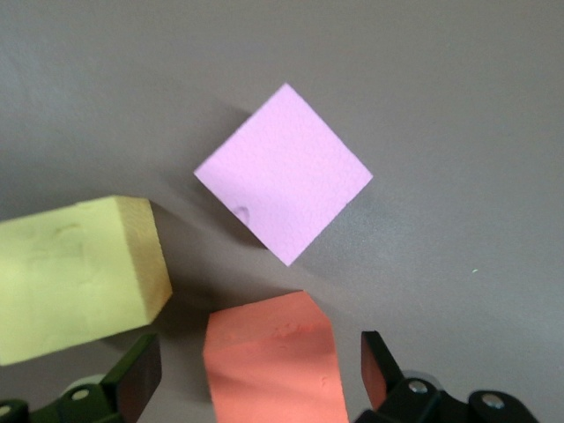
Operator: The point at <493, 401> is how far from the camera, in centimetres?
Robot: about 9.4 centimetres
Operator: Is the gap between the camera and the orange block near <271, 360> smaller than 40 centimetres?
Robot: yes
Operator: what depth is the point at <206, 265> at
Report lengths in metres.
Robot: about 0.212 metres
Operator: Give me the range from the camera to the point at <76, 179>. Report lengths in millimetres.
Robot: about 198 millimetres
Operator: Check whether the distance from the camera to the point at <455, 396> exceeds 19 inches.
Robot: no
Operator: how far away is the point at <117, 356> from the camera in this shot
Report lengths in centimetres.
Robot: about 20.4 centimetres
